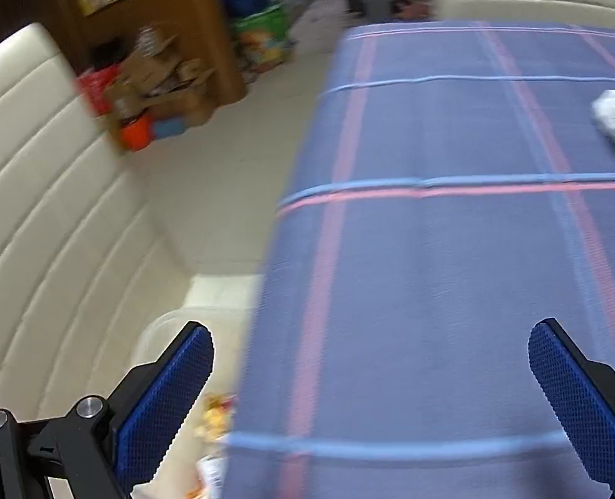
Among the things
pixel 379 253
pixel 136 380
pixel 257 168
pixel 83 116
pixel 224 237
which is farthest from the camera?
pixel 257 168

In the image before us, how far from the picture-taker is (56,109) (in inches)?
14.96

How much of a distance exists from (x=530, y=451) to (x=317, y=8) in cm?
405.8

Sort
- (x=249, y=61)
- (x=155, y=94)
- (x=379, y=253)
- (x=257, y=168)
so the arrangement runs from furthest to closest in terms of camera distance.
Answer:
(x=249, y=61) > (x=155, y=94) > (x=257, y=168) > (x=379, y=253)

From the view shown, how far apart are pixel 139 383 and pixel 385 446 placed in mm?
111

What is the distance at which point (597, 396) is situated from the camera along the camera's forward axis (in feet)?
0.206

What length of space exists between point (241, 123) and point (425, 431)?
2.029 metres

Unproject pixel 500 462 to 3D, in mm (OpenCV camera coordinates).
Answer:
(75, 91, 128)

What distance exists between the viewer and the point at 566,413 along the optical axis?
7.4 centimetres

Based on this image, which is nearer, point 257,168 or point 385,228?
point 385,228

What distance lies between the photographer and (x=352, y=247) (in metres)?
0.226

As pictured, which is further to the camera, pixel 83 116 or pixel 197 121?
pixel 197 121

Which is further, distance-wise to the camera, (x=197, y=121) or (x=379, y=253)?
(x=197, y=121)

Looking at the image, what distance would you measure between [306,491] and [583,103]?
365 mm

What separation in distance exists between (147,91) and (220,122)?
1.589 ft

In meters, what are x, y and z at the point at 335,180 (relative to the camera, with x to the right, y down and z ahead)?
(0.019, -0.048, 0.269)

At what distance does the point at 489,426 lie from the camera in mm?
140

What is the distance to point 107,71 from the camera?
1.820 metres

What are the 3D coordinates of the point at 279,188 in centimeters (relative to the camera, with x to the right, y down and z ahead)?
(-11.2, -24.3, 153.3)

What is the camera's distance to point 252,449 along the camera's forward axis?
162 millimetres

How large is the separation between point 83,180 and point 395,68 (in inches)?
15.81

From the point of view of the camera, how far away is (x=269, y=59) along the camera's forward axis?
2352mm

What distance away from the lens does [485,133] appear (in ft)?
0.875
